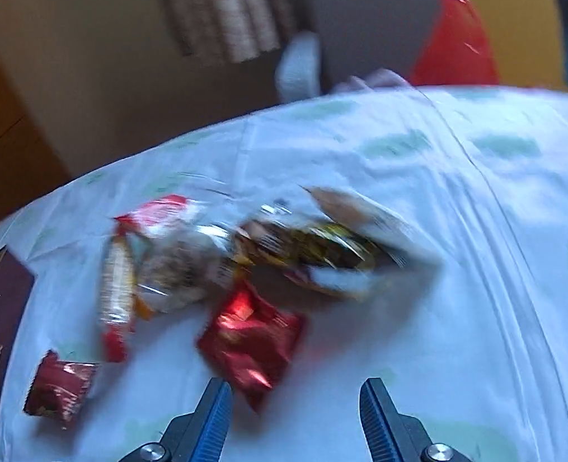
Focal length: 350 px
**Question:** please estimate depth for point (479, 149)
Report lengths in meters.
**Answer:** 0.258

**Question:** How far off is point (271, 197) from point (360, 77) (meters)?
**Answer:** 0.765

**Question:** Between point (375, 197) and point (539, 98), how far is it (meters)?
**Answer:** 0.292

